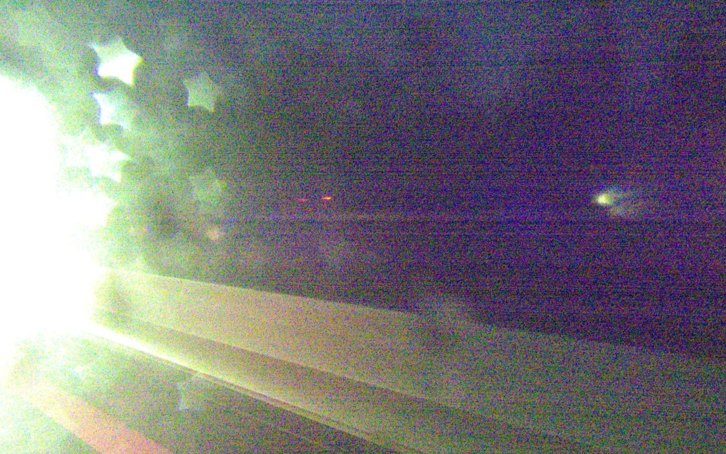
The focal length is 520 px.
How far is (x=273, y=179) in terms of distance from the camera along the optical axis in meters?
53.9

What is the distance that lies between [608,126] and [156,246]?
30631mm

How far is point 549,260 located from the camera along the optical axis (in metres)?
3.80

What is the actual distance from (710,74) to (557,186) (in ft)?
33.3

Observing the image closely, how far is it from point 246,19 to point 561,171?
116ft

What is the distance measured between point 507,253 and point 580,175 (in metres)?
32.3

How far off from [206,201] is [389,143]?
29.5 metres

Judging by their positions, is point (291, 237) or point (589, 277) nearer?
point (589, 277)

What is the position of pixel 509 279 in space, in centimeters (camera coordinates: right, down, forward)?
(104, 36, 375)

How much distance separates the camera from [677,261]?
3.39m

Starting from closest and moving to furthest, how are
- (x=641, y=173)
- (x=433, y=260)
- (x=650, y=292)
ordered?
(x=650, y=292), (x=433, y=260), (x=641, y=173)

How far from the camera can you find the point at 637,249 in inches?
145

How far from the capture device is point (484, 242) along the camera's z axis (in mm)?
4415

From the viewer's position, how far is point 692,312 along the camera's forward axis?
9.56 ft

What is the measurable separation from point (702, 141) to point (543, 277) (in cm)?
2893

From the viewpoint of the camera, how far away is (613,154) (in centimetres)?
3155

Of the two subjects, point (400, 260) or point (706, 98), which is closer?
point (400, 260)

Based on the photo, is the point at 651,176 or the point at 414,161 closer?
the point at 651,176

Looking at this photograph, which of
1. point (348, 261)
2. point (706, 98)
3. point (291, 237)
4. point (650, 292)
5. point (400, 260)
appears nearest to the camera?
point (650, 292)

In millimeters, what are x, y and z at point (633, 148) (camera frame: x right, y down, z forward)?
(15015, -4267, 29090)

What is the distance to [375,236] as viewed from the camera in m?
5.30

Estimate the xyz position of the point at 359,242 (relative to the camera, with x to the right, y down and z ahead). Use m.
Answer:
(-0.04, 0.15, 5.38)

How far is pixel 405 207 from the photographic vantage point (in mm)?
5458
